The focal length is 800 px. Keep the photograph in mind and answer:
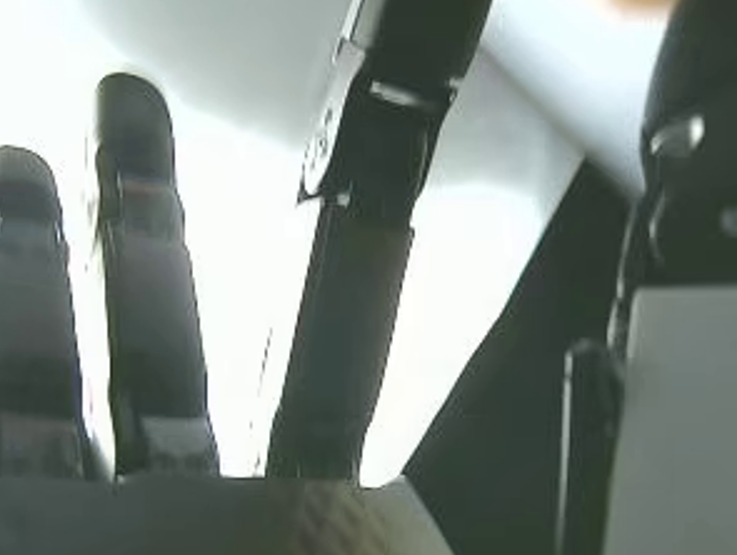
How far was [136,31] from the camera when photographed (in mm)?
347

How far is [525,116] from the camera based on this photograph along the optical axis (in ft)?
1.82

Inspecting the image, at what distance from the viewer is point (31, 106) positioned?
12.89 inches

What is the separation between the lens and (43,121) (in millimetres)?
332

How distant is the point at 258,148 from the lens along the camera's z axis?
0.41m

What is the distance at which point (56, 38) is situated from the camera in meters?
0.33

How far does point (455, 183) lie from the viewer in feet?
1.76
